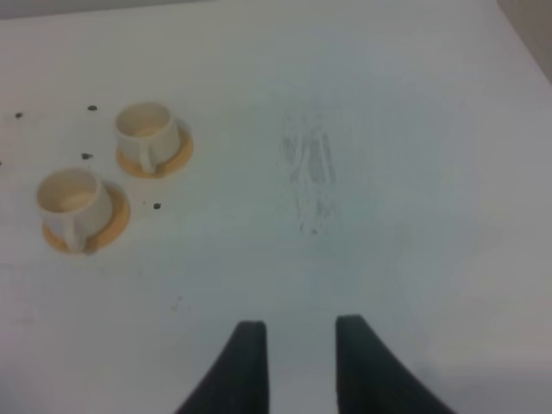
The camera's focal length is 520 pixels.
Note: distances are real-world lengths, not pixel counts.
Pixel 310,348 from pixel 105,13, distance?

Approximately 455mm.

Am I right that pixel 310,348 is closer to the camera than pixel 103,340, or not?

No.

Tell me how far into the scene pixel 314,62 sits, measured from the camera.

Approximately 525mm.

